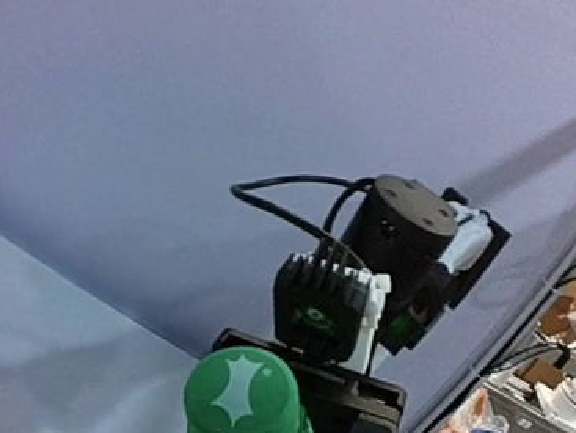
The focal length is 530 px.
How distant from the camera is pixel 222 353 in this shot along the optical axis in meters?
0.13

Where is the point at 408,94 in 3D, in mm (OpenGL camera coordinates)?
(165, 165, -703)

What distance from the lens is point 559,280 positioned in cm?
73.2

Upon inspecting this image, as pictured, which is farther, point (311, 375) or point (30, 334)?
point (30, 334)

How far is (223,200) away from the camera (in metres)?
0.78

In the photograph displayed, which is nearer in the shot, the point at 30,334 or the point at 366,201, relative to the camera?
the point at 366,201

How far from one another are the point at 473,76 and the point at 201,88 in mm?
378

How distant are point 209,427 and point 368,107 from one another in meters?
0.64

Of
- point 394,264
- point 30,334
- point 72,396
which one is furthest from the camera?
point 30,334

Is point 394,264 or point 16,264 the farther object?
point 16,264

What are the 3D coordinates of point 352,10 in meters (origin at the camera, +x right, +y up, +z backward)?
(0.089, 0.275, -0.678)

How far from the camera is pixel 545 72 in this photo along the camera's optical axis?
665 millimetres

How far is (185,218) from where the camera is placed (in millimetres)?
801

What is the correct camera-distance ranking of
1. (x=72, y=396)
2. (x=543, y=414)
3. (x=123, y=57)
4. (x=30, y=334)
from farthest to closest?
(x=543, y=414) → (x=123, y=57) → (x=30, y=334) → (x=72, y=396)

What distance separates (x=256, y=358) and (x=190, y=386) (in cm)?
1.8

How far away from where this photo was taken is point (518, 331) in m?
0.77

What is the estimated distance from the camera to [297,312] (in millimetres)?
214

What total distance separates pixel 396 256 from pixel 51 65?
68.6cm

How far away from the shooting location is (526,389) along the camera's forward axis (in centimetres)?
130.9

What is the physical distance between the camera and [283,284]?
0.20 m

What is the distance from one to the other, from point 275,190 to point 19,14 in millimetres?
496

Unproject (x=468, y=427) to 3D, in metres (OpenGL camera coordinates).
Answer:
(0.371, -0.419, -0.981)

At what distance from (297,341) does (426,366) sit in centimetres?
66.9
